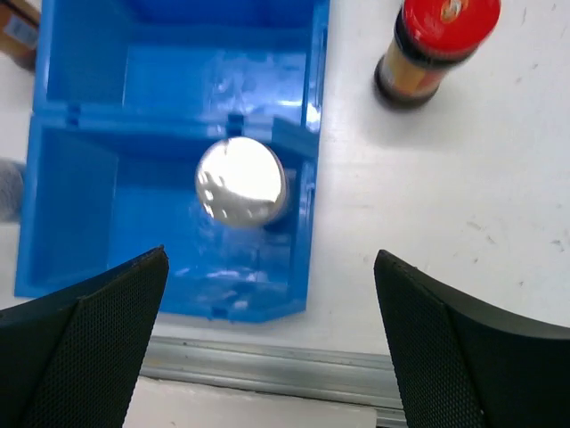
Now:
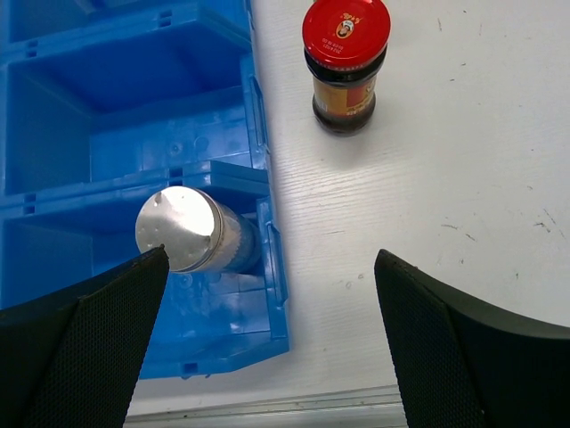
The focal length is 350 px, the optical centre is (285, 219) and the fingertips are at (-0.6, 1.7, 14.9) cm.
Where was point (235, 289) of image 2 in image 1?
[258, 239]
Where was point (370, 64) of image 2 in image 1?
[461, 56]
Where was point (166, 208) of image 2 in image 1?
[233, 161]
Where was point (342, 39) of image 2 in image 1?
[443, 18]
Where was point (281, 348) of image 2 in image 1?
[299, 307]
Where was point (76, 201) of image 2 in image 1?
[122, 125]
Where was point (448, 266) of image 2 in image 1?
[462, 261]
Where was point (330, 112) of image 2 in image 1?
[395, 87]
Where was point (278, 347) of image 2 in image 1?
[296, 306]
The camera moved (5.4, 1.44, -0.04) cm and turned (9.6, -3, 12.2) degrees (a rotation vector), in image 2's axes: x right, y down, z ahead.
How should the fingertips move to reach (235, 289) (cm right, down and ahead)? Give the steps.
Same point in image 1: (258, 239)
Lens distortion: small
Corrected for the turn = (258, 239) rotated by (-9.6, 3, -12.2) degrees = (287, 302)
Shift in x = 287 − 235 = 52 px
Pixels from centre = 287 − 285 = 2 px
Depth = (focal length × move right − pixels from centre × move ahead) ÷ shift = (350 × 5.4 − 2 × (-0.04)) ÷ 52 = (1890 − (-0.08)) ÷ 52 = 1890.08 ÷ 52 = 36.3 cm
Right of the camera = (x − centre x) × depth ÷ focal length = (235 − 285) × 36.3 ÷ 350 = -5.2 cm
Down from the camera = (y − centre y) × depth ÷ focal length = (289 − 219) × 36.3 ÷ 350 = 7.3 cm
From the fingertips = (right, down, depth) − fingertips = (-5.2, 7.3, 36.3) − (-0.6, 1.7, 14.9) = (-4.6, 5.6, 21.4) cm
Would closing now pinch that exact spot? no
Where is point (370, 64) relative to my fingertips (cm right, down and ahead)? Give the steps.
Same point in image 1: (461, 56)
Lens distortion: small
Corrected for the turn = (461, 56) rotated by (-9.6, 3, -12.2) degrees = (440, 86)
Shift in x = 440 − 370 = 70 px
Pixels from centre = 440 − 285 = 155 px
Depth = (focal length × move right − pixels from centre × move ahead) ÷ shift = (350 × 5.4 − 155 × (-0.04)) ÷ 70 = (1890 − (-6.2)) ÷ 70 = 1896.2 ÷ 70 = 27.1 cm
Right of the camera = (x − centre x) × depth ÷ focal length = (370 − 285) × 27.1 ÷ 350 = 6.6 cm
Down from the camera = (y − centre y) × depth ÷ focal length = (64 − 219) × 27.1 ÷ 350 = -12.0 cm
From the fingertips = (right, down, depth) − fingertips = (6.6, -12.0, 27.1) − (-0.6, 1.7, 14.9) = (7.2, -13.7, 12.2) cm
Would closing now pinch that exact spot? no
